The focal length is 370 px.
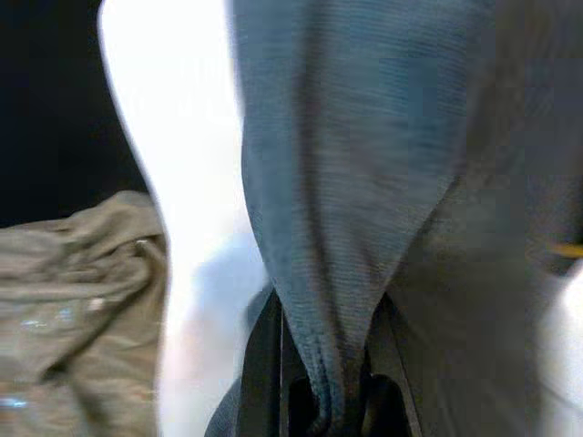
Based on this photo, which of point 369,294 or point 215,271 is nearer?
point 369,294

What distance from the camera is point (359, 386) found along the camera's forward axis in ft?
0.22

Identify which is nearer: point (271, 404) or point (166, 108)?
point (271, 404)

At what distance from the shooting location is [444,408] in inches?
2.39

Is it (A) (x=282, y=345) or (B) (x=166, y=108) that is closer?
(A) (x=282, y=345)

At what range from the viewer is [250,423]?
2.41 inches

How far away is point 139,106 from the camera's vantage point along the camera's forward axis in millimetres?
496

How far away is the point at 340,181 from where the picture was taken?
0.268ft

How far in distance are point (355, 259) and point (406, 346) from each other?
19mm

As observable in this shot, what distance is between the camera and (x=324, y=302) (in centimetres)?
7.1

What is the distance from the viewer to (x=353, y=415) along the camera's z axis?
0.220 ft

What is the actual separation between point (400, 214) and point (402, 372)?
0.111 ft

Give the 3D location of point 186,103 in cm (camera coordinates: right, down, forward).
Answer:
(-14.2, -14.9, 50.0)

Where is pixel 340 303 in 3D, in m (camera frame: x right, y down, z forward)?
(0.010, 0.018, 0.072)

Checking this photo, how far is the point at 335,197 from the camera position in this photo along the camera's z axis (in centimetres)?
8.0

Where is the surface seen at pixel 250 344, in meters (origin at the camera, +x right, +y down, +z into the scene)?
(-0.008, 0.025, 0.071)

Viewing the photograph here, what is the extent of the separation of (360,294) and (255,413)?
2.9 centimetres

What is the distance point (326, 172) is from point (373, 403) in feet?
0.15

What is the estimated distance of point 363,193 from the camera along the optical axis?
82 mm

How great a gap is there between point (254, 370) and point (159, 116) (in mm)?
499

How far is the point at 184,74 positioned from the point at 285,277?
47.3cm
